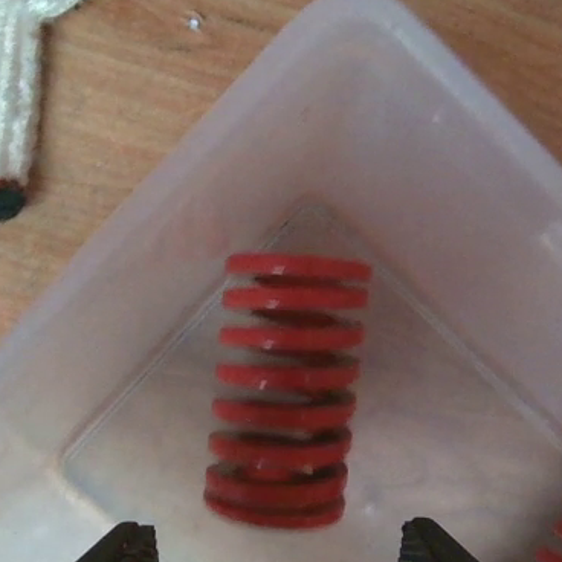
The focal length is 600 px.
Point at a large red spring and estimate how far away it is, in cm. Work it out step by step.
Location: (277, 475)
Edges: (272, 525), (300, 255)
Size in the image = √((300 − 272)² + (525 − 255)²) = 271 px
True size ≈ 4.9 cm
Distance = focal length × true size ÷ size in the image = 600 × 4.9 ÷ 271 = 10.8 cm
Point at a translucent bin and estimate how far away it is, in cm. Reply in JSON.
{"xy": [542, 373], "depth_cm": 14.1}
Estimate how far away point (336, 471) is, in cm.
11.5
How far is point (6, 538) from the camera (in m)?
0.14
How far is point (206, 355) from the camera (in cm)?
14.0
